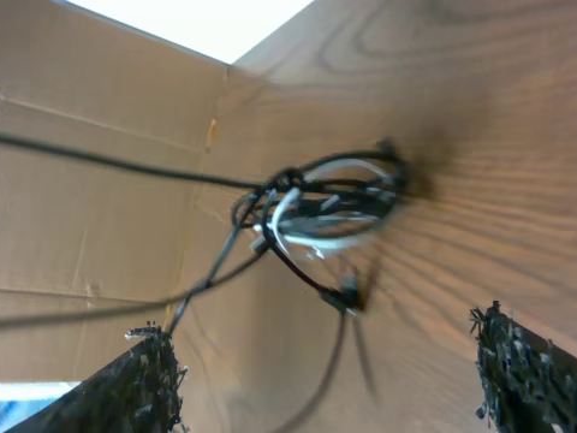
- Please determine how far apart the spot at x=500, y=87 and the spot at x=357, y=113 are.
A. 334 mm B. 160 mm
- B
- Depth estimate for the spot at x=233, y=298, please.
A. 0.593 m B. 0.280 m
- A
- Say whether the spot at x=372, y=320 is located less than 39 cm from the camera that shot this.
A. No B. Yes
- B
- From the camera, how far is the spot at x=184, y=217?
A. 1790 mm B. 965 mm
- B
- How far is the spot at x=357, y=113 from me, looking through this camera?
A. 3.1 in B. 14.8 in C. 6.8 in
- B
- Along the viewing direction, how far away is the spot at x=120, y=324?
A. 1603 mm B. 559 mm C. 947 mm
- C
